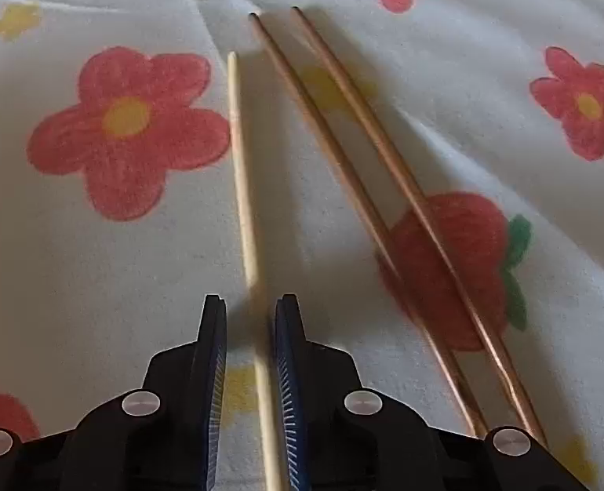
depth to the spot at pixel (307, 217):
0.143 meters
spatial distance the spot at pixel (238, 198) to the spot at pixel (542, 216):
0.101 meters
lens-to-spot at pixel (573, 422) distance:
0.127 meters
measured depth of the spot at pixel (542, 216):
0.149 meters
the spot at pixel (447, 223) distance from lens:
0.146 meters
